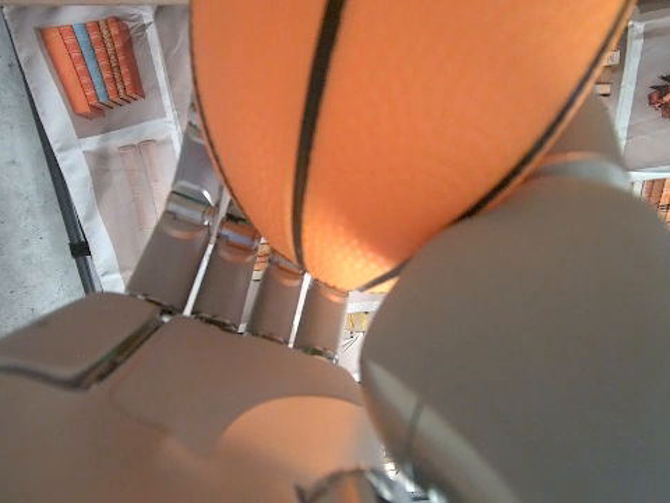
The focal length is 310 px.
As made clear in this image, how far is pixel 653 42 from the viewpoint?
1.607ft

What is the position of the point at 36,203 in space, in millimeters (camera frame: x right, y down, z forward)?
(-533, -79, 504)

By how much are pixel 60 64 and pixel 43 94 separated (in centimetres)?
5.1

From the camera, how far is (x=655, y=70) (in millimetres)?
498

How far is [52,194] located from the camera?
53.6cm

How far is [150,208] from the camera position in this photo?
0.505 meters

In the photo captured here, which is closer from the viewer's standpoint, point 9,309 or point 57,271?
point 9,309

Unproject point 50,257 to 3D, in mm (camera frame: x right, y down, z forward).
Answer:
(-527, 11, 522)

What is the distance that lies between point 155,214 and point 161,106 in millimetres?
160

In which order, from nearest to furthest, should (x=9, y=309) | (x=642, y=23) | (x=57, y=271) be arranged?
(x=9, y=309), (x=642, y=23), (x=57, y=271)

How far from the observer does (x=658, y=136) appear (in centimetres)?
52.1

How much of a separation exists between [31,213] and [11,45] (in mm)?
251

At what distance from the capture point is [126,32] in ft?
1.460

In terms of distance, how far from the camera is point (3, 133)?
451mm

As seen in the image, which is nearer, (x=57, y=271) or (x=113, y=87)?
(x=113, y=87)

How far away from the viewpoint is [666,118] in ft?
1.687

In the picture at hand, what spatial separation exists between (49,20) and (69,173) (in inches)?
7.96

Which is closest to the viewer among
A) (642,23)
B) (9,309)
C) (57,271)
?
(9,309)

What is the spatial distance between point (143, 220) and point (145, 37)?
0.259 m

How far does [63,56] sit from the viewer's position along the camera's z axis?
0.439m

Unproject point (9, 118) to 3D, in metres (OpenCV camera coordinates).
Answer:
(-0.537, -0.203, 0.464)

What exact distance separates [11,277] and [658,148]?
3.353 feet

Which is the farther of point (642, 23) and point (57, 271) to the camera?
point (57, 271)
